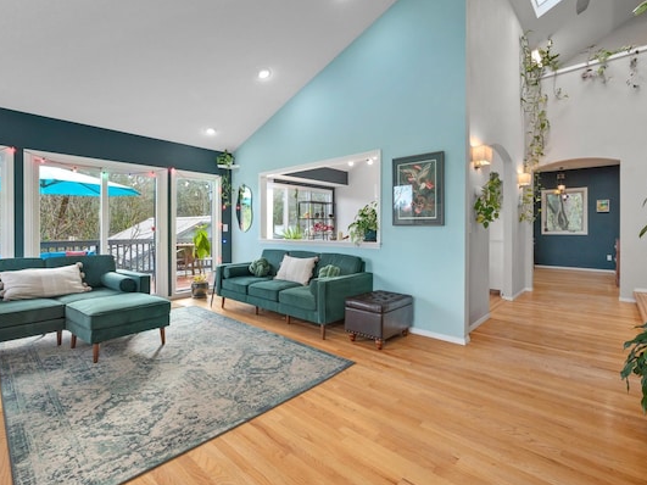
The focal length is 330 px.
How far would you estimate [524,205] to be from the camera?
5900 millimetres

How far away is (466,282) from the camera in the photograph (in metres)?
3.33

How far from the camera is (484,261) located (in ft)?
13.5

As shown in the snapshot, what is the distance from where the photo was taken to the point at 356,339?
358 centimetres

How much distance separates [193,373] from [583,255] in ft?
30.2

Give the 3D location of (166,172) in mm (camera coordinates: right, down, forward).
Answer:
(-2554, -1152, 5635)

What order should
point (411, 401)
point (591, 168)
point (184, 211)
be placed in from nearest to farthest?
point (411, 401) < point (184, 211) < point (591, 168)

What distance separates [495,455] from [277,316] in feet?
10.7

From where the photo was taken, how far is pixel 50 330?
328cm

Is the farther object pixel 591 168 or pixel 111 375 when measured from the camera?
pixel 591 168

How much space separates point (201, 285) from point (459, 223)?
4318mm

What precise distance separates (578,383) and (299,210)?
23.2 feet

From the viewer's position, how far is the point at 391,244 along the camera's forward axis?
3.94 m

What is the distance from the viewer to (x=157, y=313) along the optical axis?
3.39 m

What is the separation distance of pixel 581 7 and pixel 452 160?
291 cm

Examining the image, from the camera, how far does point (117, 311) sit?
3.11 metres

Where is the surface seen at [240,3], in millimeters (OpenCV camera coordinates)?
(-823, -2414, 3399)

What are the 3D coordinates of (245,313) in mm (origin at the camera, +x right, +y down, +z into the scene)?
(-1068, 990, 4735)

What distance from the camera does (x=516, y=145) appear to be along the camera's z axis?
542 centimetres

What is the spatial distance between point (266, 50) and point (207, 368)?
11.9ft

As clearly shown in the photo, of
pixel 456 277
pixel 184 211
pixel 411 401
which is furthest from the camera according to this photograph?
pixel 184 211

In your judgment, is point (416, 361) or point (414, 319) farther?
point (414, 319)

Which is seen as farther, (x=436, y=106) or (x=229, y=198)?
(x=229, y=198)
